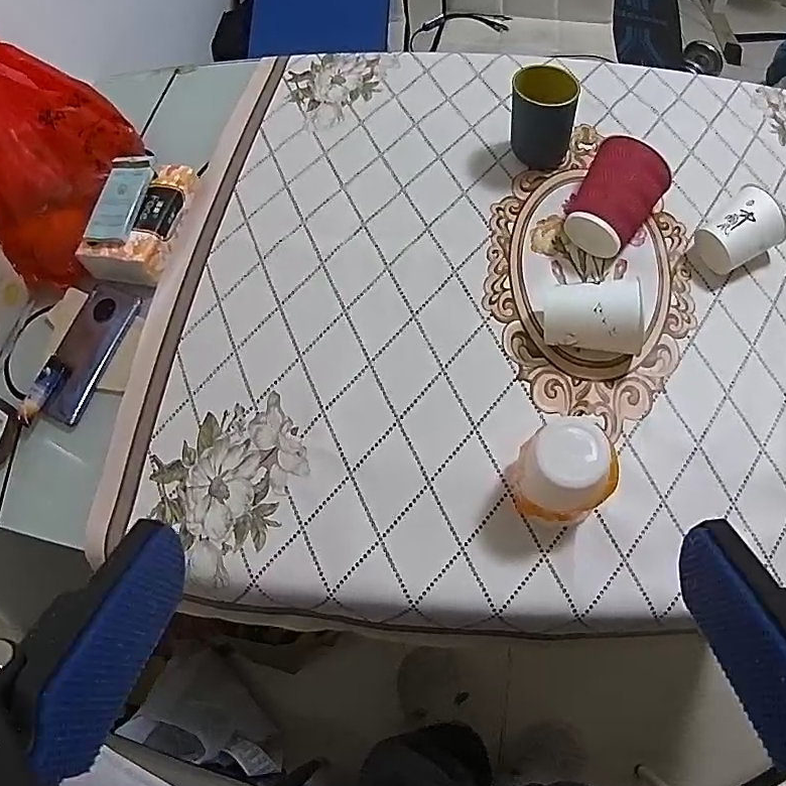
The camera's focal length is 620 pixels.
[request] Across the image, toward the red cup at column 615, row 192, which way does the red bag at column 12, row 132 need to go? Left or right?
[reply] right
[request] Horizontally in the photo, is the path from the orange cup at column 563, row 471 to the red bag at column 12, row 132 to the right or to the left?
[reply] left
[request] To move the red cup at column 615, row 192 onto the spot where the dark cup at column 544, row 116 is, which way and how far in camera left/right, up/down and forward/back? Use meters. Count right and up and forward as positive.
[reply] -0.062, 0.085, 0.024
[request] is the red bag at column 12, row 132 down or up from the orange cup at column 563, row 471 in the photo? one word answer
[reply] up
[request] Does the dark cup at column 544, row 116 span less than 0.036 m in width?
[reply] no
